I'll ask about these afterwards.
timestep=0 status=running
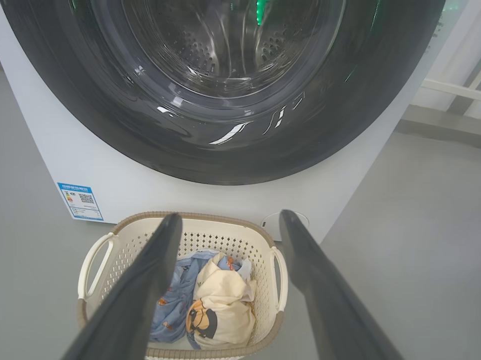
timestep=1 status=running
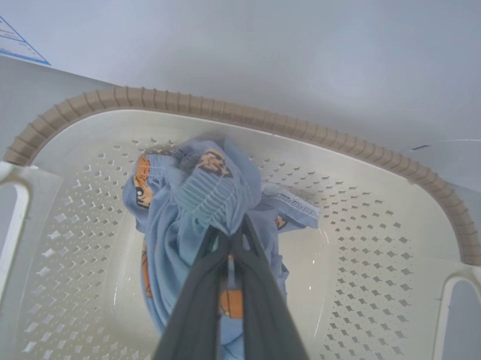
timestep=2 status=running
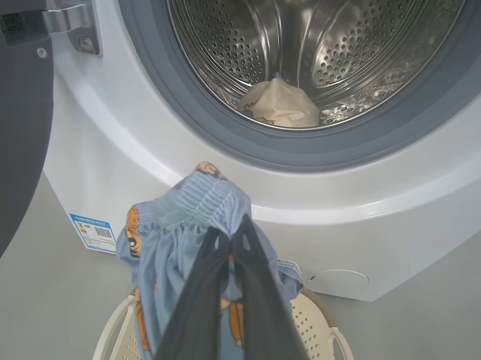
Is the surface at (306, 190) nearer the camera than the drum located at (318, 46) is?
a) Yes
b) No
a
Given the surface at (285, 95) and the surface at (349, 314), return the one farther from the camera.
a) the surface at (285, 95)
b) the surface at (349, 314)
b
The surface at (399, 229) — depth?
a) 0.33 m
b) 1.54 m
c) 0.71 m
a
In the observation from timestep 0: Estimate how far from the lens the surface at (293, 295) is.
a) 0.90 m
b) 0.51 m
b
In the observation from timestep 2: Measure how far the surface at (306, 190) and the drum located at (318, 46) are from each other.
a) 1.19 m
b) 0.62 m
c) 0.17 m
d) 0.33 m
d
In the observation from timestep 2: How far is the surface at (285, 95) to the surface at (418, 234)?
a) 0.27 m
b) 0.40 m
a
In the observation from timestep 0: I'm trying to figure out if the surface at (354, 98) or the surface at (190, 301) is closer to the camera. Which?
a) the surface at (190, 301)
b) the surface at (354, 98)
b
